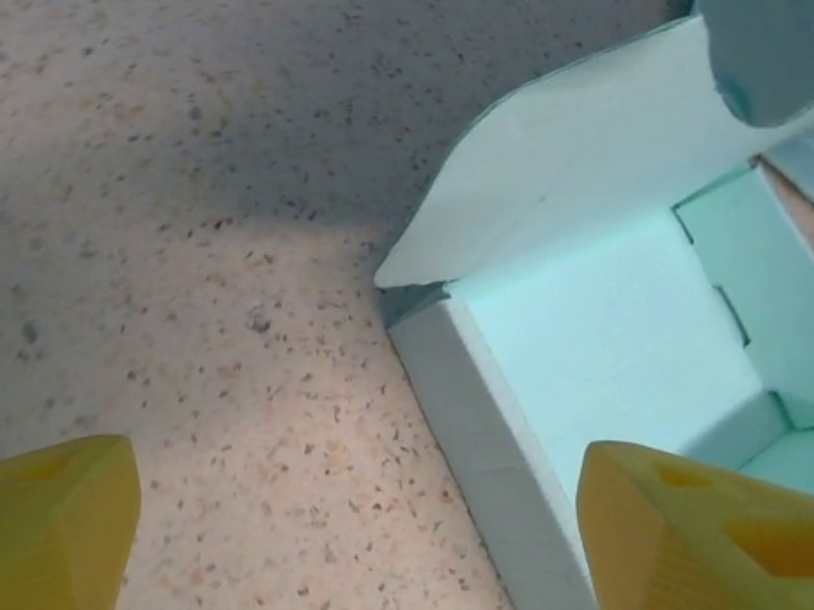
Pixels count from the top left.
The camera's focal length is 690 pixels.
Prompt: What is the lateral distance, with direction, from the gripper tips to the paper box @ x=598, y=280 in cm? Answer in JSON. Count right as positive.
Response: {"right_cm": 9.1}

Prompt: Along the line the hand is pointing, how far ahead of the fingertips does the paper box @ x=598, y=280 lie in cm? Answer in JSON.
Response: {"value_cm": 15.7}

